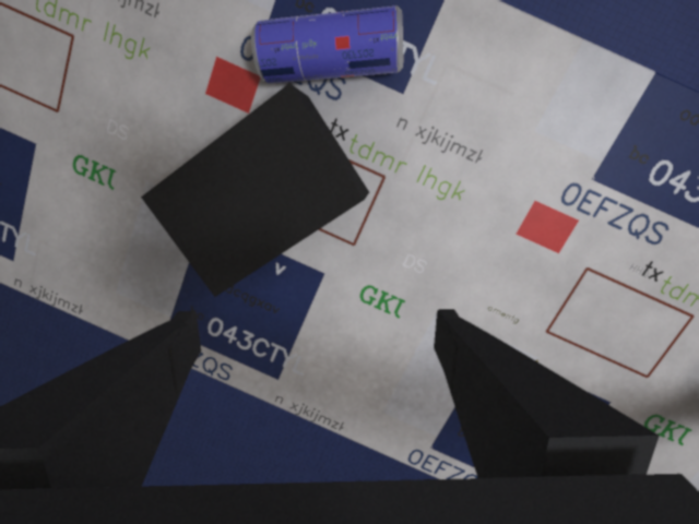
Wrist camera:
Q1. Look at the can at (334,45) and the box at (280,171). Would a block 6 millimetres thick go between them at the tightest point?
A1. yes

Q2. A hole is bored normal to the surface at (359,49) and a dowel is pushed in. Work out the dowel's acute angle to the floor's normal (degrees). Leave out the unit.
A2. 24

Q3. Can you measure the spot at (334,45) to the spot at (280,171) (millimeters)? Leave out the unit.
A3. 119

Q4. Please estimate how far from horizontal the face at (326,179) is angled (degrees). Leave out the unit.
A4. 0

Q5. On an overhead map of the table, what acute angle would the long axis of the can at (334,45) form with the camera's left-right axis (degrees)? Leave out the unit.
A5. 4

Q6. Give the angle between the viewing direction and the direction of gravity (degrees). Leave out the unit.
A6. 16

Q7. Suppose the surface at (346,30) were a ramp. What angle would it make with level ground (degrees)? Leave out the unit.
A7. 12

